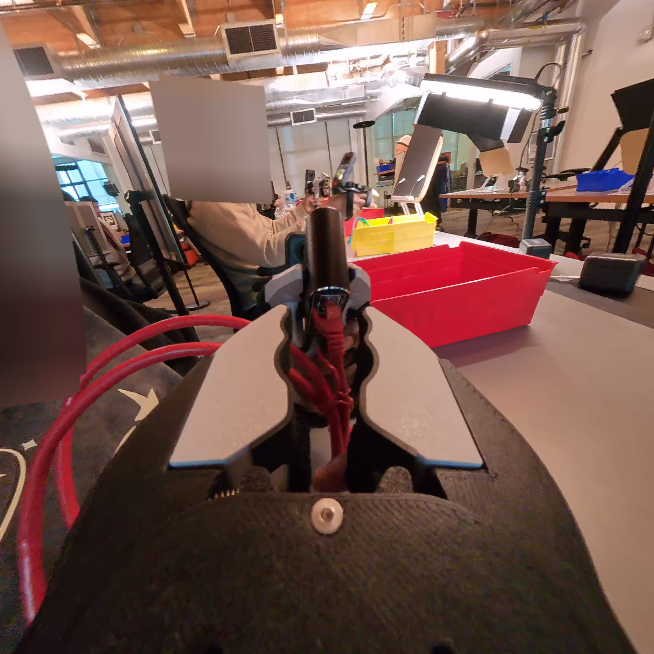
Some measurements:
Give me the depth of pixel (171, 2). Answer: 328 cm
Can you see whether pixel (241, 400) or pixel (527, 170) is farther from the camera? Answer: pixel (527, 170)
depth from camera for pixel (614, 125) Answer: 374 cm
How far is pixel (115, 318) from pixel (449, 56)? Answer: 629 cm
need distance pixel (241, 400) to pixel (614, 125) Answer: 605 cm
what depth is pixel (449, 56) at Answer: 436 cm
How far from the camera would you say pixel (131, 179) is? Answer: 66 cm
